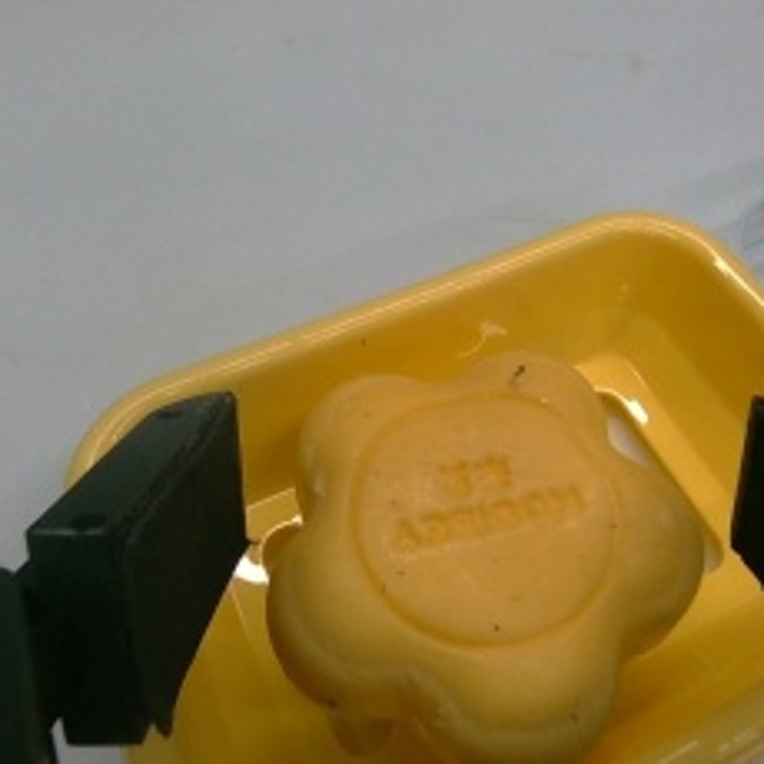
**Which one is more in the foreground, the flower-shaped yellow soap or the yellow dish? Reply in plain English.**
The flower-shaped yellow soap, it seems.

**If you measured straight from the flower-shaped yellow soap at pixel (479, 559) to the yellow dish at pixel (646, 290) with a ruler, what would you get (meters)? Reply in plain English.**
My estimate is 0.079 m.

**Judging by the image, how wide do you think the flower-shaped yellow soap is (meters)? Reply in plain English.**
0.056 m

